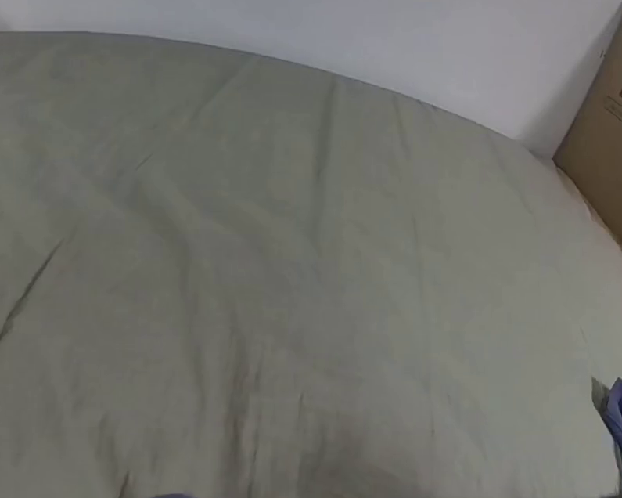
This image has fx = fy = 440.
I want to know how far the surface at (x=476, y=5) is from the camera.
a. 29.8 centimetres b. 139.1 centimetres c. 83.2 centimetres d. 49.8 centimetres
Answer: c.
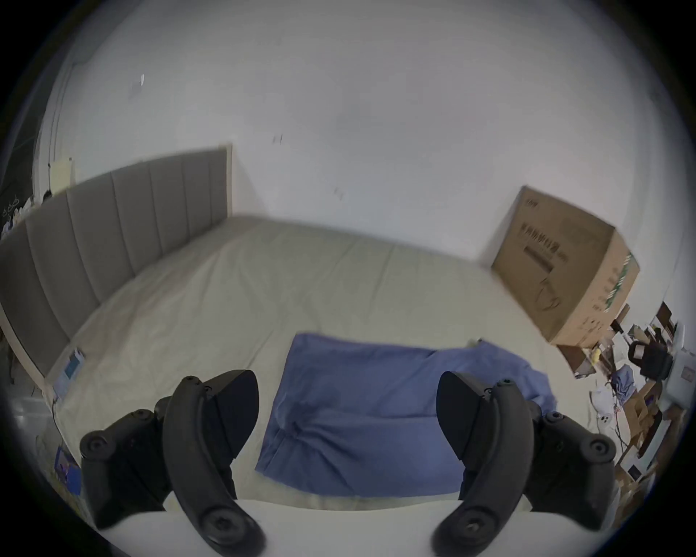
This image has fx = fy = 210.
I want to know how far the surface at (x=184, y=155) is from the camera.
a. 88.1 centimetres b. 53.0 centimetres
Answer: b.
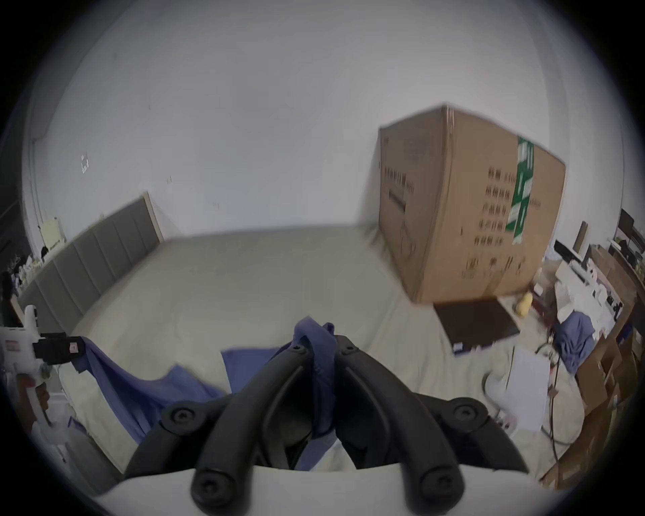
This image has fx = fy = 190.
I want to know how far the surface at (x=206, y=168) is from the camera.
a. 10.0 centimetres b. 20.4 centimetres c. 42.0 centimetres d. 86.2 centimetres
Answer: d.
